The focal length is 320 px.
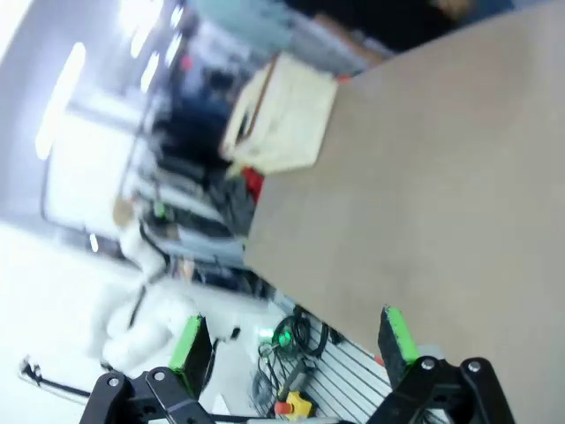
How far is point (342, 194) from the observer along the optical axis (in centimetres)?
71.2

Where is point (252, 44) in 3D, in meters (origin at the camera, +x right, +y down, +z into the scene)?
(-0.177, -0.990, 1.656)

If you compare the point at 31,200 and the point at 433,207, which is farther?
the point at 31,200

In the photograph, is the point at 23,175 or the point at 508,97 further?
the point at 23,175

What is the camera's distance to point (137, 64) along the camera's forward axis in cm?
236.7

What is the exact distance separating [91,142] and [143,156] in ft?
1.520

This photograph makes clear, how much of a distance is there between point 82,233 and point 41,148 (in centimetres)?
83.9

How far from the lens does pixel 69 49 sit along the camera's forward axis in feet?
6.710

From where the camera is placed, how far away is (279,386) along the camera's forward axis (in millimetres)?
913

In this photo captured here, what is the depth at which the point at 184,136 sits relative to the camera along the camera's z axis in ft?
6.256

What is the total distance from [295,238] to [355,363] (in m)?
0.360

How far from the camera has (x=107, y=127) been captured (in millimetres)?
2059

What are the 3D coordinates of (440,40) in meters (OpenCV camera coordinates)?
(0.317, -0.359, 0.529)

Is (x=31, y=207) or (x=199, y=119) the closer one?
(x=199, y=119)

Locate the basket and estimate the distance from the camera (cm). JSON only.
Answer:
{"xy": [282, 119], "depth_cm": 82.7}

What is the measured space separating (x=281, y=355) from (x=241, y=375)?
409 mm

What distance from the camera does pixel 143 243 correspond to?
1.031 meters

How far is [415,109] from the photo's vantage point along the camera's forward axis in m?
0.560
